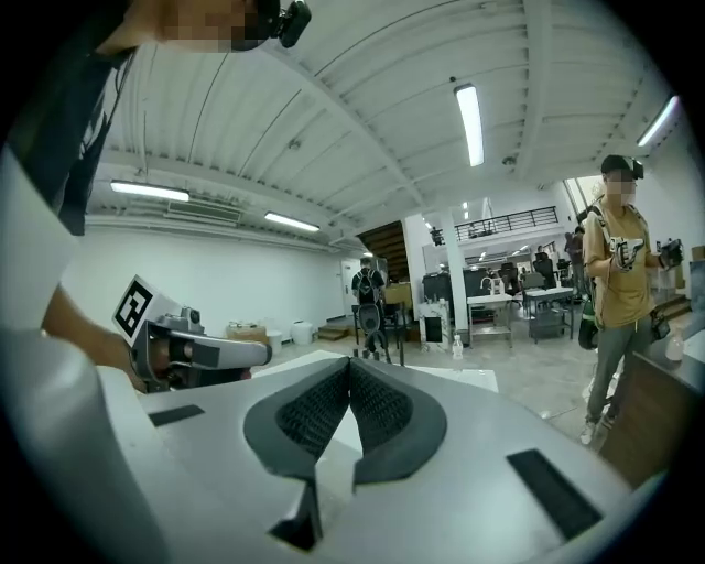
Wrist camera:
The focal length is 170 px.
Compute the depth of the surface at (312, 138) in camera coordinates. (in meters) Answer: That's 1.607 meters.
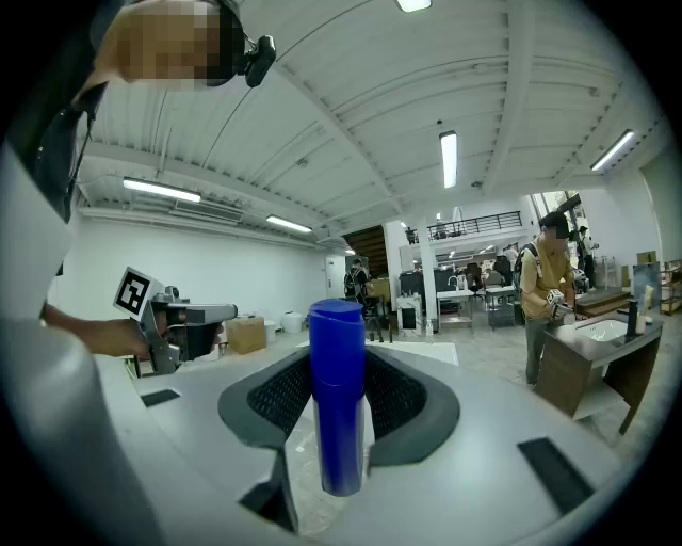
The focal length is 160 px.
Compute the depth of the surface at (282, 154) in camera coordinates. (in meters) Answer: That's 1.743 meters.
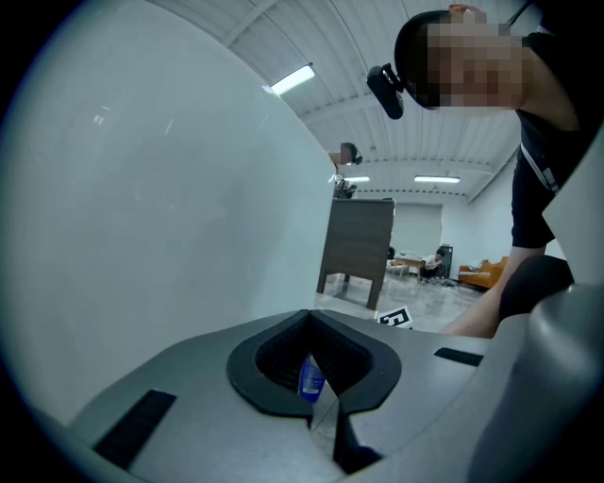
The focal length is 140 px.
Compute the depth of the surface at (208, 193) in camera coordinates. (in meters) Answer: That's 0.134 meters.
